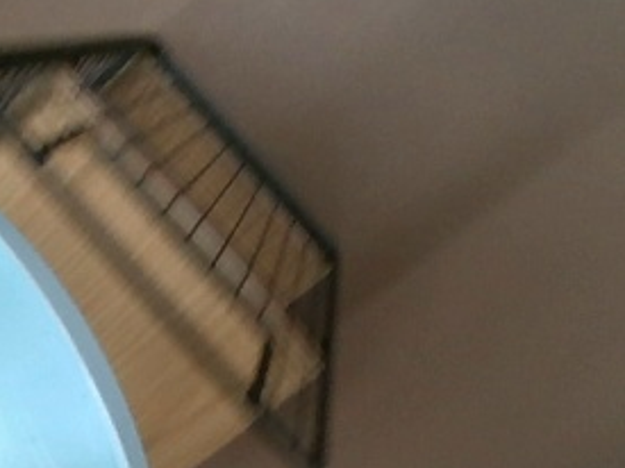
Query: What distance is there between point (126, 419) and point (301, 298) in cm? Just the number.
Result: 32.9
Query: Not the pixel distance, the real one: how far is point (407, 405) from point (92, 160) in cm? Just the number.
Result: 27.4
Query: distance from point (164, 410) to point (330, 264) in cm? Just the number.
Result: 17.5
